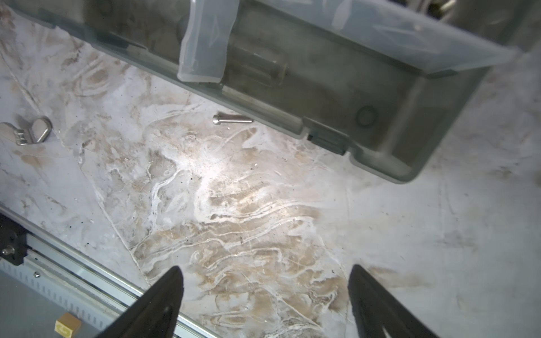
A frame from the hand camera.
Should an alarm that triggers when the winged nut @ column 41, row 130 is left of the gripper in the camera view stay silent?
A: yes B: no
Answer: B: no
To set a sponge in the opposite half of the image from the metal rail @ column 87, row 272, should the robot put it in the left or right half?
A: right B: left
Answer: A: right
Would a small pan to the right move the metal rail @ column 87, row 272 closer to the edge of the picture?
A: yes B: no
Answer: A: yes
